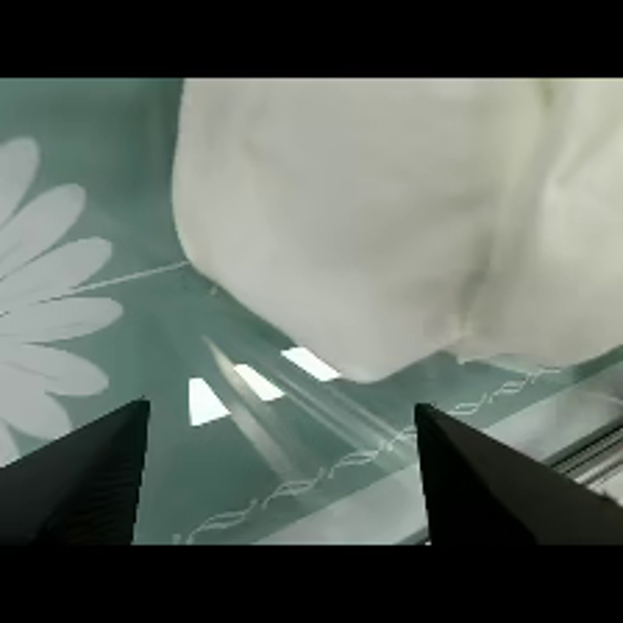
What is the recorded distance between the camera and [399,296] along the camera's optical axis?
29.6 cm

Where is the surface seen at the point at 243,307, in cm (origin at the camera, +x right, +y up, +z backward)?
(-1.8, 0.6, -25.1)

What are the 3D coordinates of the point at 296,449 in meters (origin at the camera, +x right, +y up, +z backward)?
(0.003, -0.055, -0.290)

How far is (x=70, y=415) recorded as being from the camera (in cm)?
22.4

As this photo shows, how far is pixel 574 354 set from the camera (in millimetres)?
397

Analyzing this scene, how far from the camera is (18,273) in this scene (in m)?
0.20

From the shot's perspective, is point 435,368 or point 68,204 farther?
point 435,368

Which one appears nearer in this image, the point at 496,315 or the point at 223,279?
the point at 223,279

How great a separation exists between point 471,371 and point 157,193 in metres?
0.20

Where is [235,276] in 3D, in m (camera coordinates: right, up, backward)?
(-0.020, 0.017, -0.245)

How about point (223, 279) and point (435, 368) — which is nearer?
point (223, 279)

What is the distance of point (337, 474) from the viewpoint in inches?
12.27

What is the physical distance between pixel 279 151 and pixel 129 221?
61mm

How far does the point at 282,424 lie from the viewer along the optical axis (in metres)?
0.28

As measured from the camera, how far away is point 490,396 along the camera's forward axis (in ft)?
1.19

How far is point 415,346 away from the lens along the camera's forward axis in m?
0.31

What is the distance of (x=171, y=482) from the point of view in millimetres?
257

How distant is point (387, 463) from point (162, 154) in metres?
0.19

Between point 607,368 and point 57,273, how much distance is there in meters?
0.36

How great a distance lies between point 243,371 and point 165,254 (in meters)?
0.06

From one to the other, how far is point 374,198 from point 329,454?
116 mm
